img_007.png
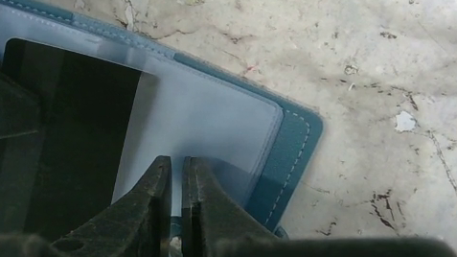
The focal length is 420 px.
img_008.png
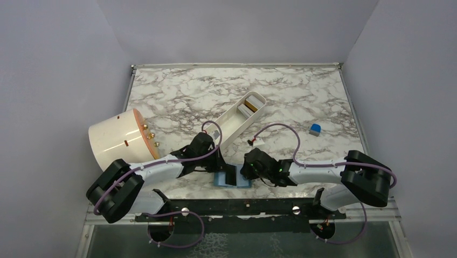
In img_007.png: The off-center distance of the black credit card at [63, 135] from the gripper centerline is 4.4 centimeters to the left.
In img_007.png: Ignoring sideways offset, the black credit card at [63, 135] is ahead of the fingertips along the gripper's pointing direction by 1.2 centimeters.
